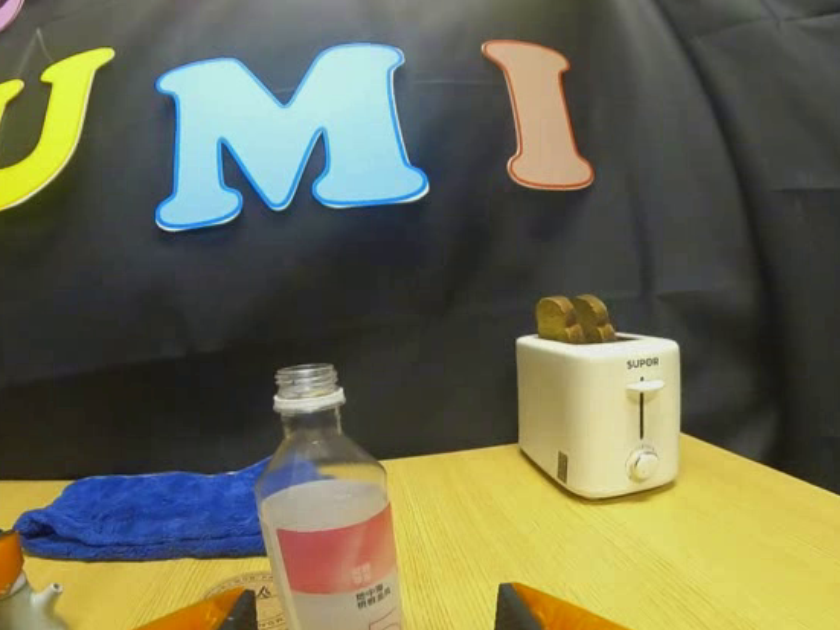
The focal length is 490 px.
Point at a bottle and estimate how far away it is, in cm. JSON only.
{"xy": [319, 487], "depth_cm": 17.6}
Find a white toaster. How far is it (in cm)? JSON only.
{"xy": [596, 388], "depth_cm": 38.0}
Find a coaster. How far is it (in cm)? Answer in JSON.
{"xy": [272, 624], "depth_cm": 27.7}
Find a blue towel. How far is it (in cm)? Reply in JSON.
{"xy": [177, 514], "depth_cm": 40.7}
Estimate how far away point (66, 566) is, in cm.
35.4
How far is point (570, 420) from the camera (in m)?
0.410
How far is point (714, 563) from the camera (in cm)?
26.1
